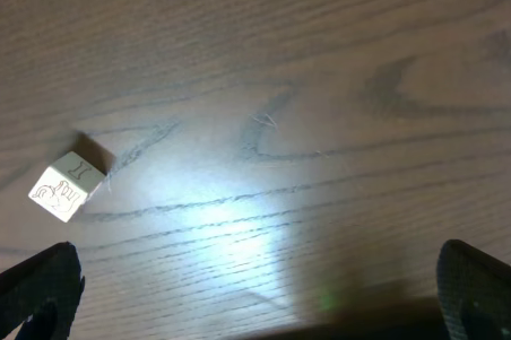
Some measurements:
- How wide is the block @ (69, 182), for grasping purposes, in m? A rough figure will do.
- Approximately 0.03 metres.
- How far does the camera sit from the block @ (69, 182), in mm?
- Approximately 235 millimetres.
